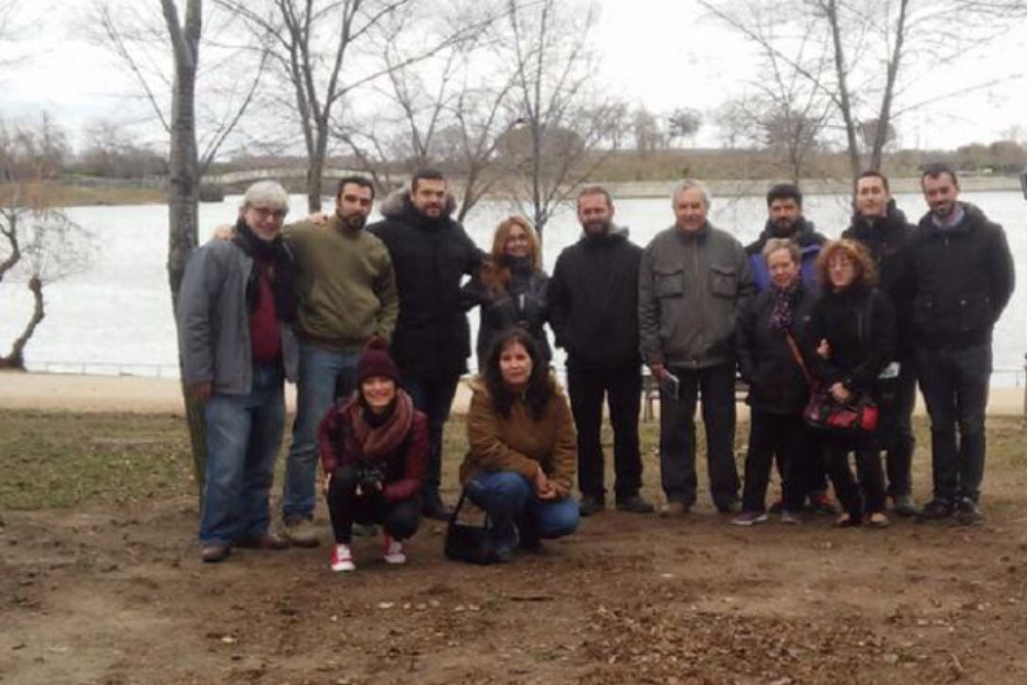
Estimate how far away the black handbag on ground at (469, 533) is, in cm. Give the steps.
Edges: (463, 488), (463, 562)
Real size ≈ 35.9 cm
Size in pixels = 562 − 488 = 74 px
Focal length ≈ 1330 px
Distance = focal length × real size ÷ size in pixels = 1330 × 35.9 ÷ 74 = 645.2 cm
